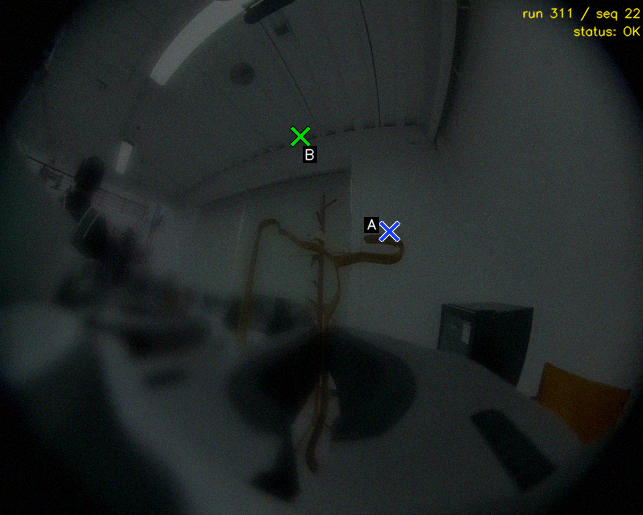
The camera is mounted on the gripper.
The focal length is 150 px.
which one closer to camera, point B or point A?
point A

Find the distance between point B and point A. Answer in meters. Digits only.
1.63

